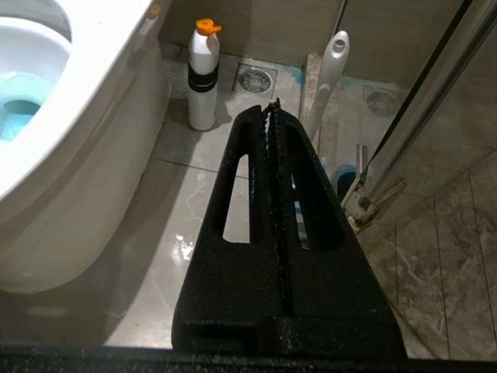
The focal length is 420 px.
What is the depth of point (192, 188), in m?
0.860
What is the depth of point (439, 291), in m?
0.738
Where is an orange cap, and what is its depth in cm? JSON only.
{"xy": [206, 29], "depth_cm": 73.6}
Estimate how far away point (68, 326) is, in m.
0.688
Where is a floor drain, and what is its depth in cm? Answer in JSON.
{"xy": [255, 77], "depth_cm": 105.4}
